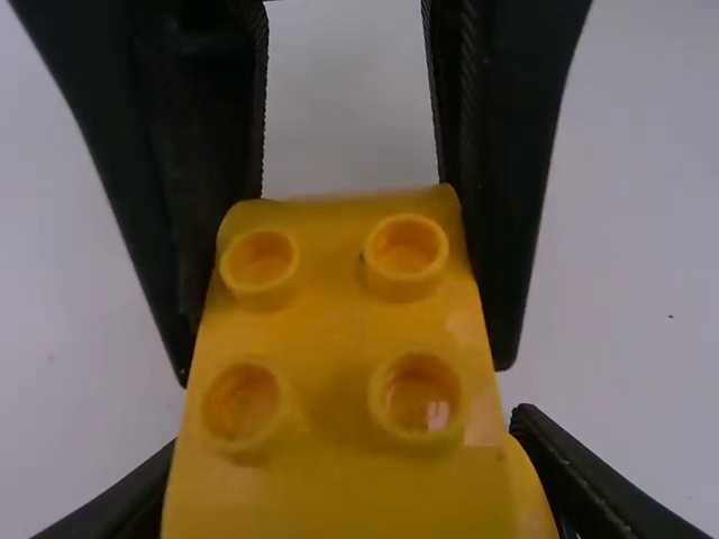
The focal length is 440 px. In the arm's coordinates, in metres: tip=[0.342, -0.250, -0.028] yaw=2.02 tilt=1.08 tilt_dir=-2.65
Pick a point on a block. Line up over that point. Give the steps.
Block: at (337, 337)
Where the gripper would land: (371, 432)
Gap right in the image ≈ 0.000 m
Gap up in the image ≈ -0.001 m
Image right, in the arm's axes = (cos(yaw), sin(yaw)) = (cos(2.02), sin(2.02)) = (-0.434, 0.901)
Image up, in the arm's axes = (-sin(yaw), cos(yaw)) = (-0.901, -0.434)
Move = gap right * image right + gap up * image up = 0.000 * (-0.434, 0.901) + (-0.001) * (-0.901, -0.434) = (0.001, 0.000) m
Goal = tip + move = (0.342, -0.250) + (0.001, 0.000) = (0.343, -0.250) m
Length of the move = sqrt(0.001^2 + 0.000^2) = 0.001 m
Lined up to begin with (within 0.02 m)? 0.001 < 0.02, so yes
